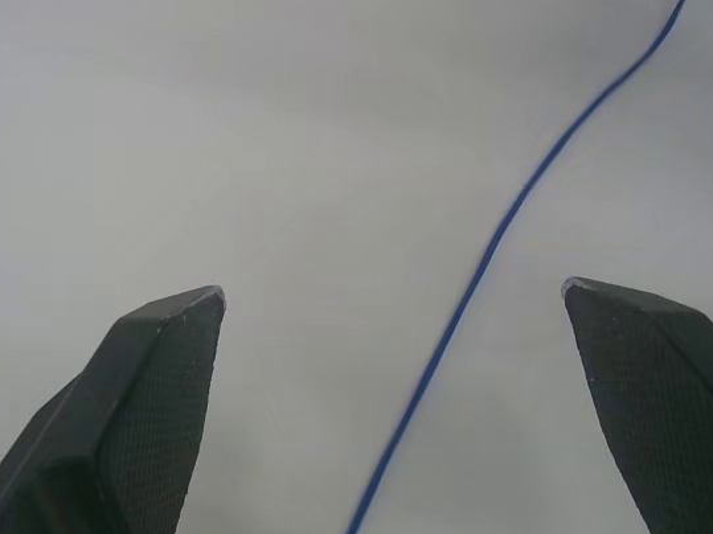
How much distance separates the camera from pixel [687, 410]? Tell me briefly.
The camera is 6.7 cm from pixel [687, 410].
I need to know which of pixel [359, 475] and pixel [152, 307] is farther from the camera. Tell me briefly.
Looks like pixel [359, 475].
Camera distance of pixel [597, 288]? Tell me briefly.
Pixel [597, 288] sits about 9.3 cm away.
